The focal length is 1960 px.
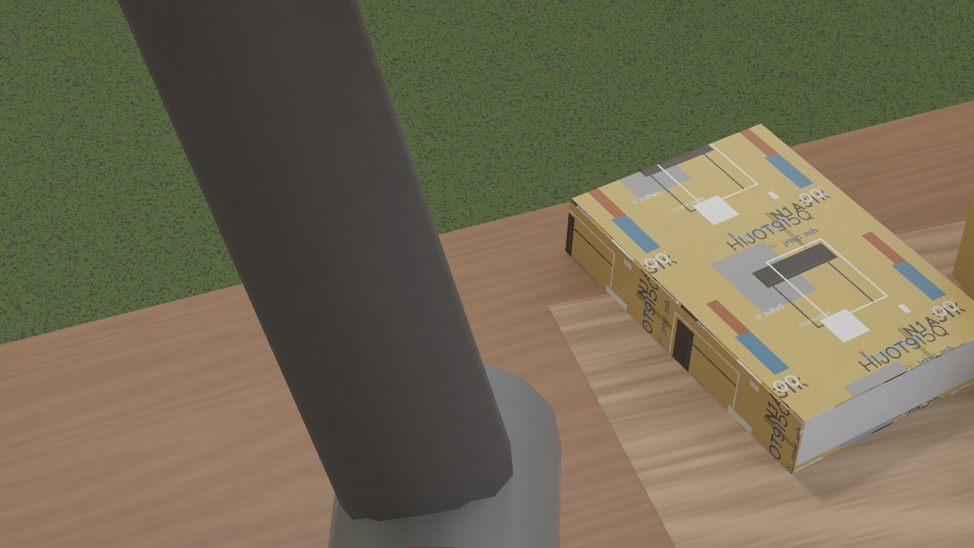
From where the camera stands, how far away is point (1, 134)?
8.454ft

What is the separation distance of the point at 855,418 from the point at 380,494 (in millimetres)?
301

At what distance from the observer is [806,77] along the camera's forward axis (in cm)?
274.7

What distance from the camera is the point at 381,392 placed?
0.660 metres

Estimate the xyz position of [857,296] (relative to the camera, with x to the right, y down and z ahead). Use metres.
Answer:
(0.179, 0.011, 0.945)

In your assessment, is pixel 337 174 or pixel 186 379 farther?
pixel 186 379

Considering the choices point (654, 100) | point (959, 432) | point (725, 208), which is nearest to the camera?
point (959, 432)

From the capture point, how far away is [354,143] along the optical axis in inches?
23.77

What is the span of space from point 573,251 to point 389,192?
392mm

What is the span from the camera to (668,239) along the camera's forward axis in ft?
3.185

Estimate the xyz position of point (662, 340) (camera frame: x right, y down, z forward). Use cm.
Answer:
(8.6, 3.3, 96.1)

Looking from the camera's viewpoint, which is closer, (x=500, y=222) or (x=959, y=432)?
(x=959, y=432)

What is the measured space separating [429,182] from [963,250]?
157.8 centimetres

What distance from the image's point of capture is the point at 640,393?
93.9 cm

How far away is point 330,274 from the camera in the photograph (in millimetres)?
625

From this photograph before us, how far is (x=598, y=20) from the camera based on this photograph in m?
2.831

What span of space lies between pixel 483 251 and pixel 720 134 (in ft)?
5.476

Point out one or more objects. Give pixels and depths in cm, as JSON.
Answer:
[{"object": "book", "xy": [777, 294], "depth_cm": 94.4}]
